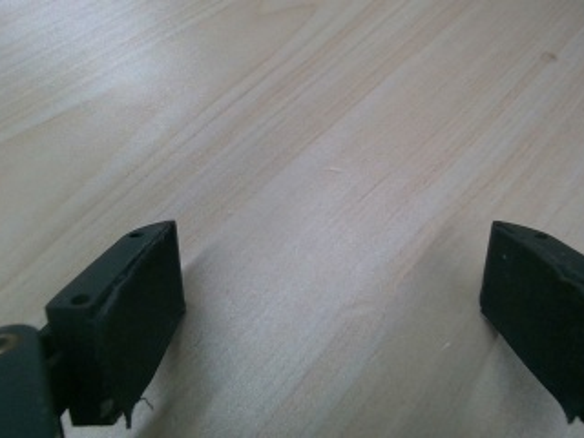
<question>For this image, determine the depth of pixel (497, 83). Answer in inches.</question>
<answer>5.6 inches</answer>
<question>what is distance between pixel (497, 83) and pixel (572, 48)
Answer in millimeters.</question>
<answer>39 millimeters</answer>
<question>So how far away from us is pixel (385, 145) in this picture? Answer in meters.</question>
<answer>0.128 meters</answer>
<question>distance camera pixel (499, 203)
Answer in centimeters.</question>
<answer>11.7 centimeters</answer>
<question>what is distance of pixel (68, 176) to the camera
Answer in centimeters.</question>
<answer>12.3 centimeters</answer>
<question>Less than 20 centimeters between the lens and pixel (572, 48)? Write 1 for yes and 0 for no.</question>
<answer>1</answer>
